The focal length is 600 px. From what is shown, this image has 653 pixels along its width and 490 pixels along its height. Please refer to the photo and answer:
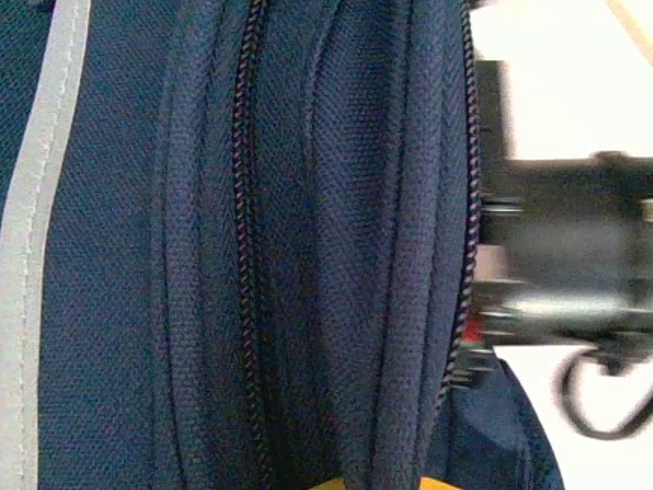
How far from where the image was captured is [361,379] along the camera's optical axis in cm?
7.6

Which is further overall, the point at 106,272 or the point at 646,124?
the point at 646,124

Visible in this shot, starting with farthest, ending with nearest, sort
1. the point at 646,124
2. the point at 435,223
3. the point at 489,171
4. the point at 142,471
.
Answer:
the point at 646,124, the point at 489,171, the point at 142,471, the point at 435,223

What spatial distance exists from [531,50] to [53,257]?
46.2cm

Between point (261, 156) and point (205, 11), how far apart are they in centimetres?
2.8

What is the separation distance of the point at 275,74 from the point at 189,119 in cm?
1.6

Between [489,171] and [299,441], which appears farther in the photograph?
[489,171]

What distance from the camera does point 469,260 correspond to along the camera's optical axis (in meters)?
0.076

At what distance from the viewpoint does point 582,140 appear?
46.6 centimetres

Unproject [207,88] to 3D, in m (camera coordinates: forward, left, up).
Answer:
(0.105, 0.020, 0.027)

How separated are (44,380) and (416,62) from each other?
0.088 m

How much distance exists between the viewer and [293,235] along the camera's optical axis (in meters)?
0.097

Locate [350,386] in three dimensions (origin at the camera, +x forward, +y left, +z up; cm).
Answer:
(7.7, -0.3, -1.9)

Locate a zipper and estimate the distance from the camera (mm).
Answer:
(252, 229), 100 mm

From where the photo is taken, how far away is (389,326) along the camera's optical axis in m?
0.073

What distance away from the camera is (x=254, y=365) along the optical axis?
9.8 cm

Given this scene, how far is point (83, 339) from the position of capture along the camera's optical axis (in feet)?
0.376

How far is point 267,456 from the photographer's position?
9.7cm
